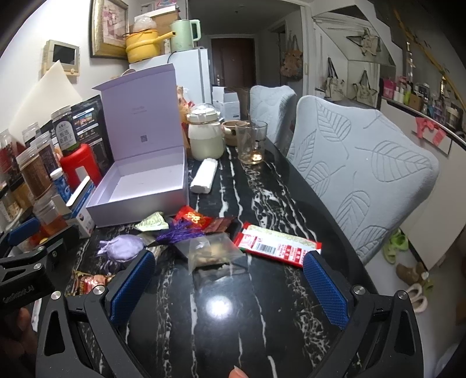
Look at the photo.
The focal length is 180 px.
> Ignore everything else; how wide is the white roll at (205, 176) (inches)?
1.8 inches
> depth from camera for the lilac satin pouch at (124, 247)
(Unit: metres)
0.206 metres
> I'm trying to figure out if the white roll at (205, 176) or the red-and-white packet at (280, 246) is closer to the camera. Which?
the red-and-white packet
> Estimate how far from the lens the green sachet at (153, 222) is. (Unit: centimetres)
27.9 centimetres
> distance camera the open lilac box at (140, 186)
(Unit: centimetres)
42.6 centimetres
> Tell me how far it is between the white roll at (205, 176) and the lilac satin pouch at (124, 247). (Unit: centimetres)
25.3 centimetres
